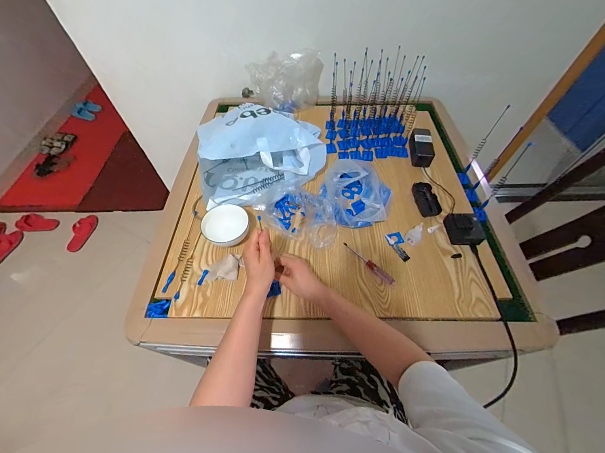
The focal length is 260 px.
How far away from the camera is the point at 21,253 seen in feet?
5.228

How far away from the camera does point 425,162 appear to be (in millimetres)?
784

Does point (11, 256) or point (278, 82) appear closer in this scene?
point (278, 82)

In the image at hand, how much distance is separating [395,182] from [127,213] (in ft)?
5.558

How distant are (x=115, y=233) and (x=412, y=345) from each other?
1.878 metres

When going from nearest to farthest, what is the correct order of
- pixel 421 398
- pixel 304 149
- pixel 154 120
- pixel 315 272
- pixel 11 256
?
pixel 421 398 → pixel 315 272 → pixel 304 149 → pixel 154 120 → pixel 11 256

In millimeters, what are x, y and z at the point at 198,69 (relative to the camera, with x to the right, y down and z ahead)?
(-472, -714, 1165)

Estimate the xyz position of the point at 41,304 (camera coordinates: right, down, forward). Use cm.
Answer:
(-156.1, 46.6, 153.5)

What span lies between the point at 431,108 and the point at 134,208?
182.3 centimetres

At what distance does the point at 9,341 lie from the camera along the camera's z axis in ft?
4.756

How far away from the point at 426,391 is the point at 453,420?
8.2 cm

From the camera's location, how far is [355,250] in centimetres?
63.0

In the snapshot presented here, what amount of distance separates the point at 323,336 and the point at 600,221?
0.750m

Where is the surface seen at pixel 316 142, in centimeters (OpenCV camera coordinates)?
(3.8, -23.6, 71.8)

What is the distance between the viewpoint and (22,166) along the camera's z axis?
1957 mm

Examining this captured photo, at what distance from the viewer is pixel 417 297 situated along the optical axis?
0.573 m

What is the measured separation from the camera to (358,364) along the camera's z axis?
66.9cm

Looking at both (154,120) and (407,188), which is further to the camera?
(154,120)

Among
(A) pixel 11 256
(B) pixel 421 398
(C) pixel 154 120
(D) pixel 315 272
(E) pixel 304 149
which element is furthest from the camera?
(A) pixel 11 256

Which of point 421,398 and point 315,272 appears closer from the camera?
point 421,398

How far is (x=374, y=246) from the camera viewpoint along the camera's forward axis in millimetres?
641

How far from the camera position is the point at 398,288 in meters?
0.582

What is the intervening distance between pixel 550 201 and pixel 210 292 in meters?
1.048
